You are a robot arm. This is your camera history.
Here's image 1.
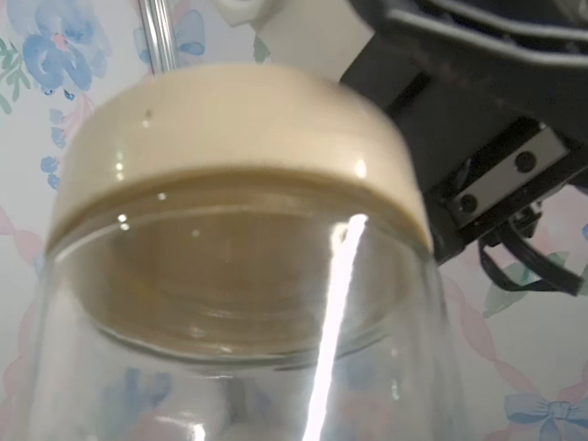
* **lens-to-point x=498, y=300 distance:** 26.0 inches
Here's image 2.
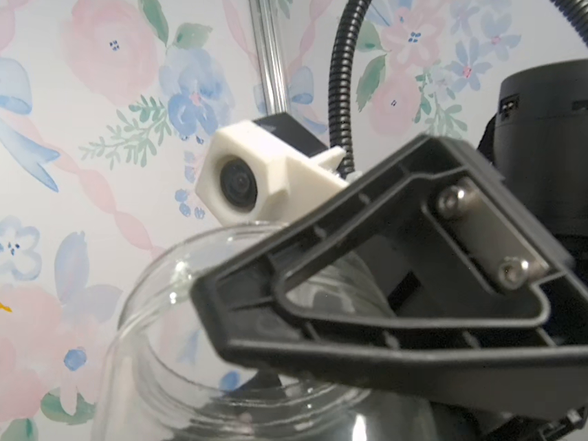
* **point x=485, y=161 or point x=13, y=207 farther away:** point x=13, y=207
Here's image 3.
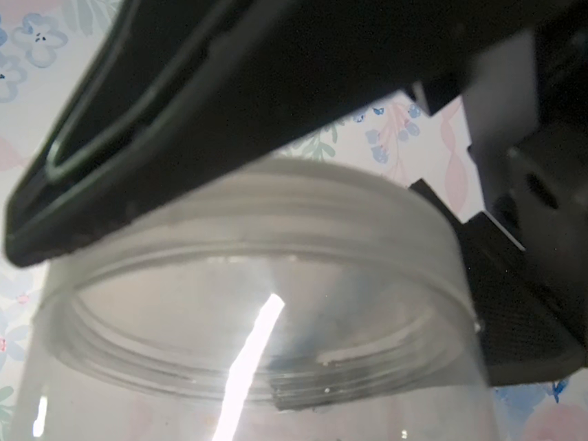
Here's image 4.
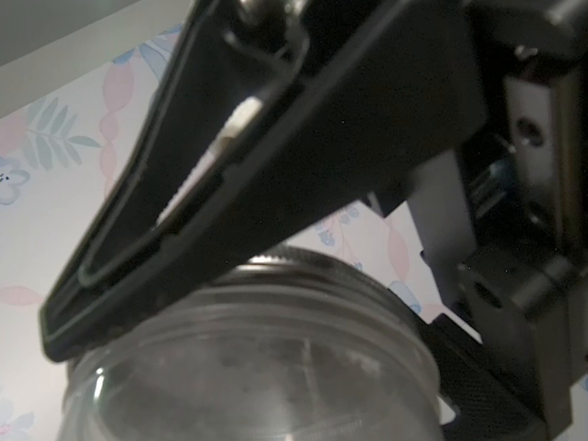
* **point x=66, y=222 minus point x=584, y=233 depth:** 19.1 inches
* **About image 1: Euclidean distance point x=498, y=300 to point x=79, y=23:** 26.7 inches
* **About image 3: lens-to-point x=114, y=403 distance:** 2.6 inches
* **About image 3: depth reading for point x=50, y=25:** 22.2 inches
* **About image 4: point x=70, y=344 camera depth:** 2.9 inches
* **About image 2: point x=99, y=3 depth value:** 25.8 inches
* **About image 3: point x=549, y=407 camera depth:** 25.5 inches
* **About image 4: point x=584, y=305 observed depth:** 4.0 inches
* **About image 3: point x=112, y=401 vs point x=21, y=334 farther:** point x=21, y=334
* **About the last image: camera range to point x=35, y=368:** 19.5 inches
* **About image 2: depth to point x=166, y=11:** 29.3 inches
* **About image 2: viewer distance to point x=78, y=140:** 23.9 inches
